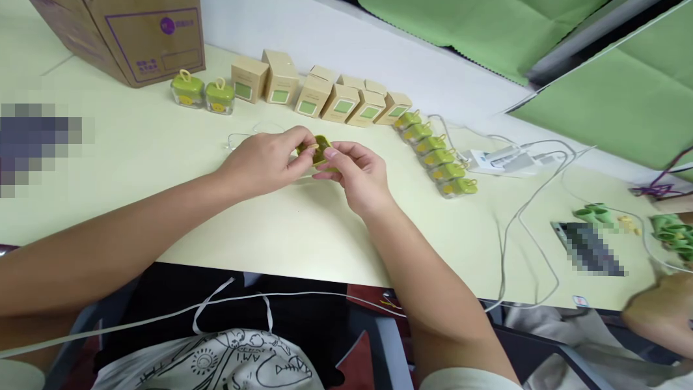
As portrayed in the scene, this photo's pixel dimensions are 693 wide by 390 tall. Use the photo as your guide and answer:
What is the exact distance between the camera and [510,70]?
61.4 centimetres

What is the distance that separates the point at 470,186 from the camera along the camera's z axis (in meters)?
0.48

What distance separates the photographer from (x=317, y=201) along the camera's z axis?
338mm

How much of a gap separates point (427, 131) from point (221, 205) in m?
0.49

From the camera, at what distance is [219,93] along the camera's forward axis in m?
0.31

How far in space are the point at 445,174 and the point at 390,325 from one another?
0.41 m

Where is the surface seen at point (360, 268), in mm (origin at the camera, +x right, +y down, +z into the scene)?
(18, 145, 313)

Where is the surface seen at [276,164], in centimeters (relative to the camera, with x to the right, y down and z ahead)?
(-7.7, -4.4, 21.7)

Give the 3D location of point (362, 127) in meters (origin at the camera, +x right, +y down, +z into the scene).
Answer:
(0.026, -0.197, 0.504)

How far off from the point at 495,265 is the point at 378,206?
1.127 feet

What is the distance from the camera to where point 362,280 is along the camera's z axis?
0.30 meters

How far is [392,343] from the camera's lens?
0.38 m

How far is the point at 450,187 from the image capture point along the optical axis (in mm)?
486

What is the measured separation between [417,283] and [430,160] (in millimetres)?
343

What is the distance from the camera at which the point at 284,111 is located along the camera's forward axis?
16.47 inches

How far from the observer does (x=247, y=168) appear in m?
0.20
